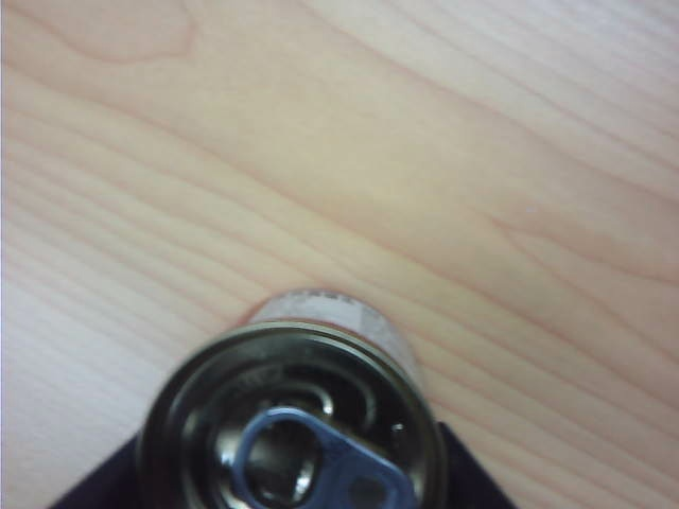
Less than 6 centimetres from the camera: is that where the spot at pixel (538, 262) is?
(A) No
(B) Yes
A
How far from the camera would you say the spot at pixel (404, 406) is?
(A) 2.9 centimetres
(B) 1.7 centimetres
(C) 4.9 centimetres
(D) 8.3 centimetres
D
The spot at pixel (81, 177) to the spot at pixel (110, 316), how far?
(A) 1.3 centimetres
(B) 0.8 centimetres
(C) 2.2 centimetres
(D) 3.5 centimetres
D
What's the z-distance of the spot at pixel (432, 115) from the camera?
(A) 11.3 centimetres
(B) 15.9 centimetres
A
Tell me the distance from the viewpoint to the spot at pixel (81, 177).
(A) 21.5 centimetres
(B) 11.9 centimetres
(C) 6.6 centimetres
B
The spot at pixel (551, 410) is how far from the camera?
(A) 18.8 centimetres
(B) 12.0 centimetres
B
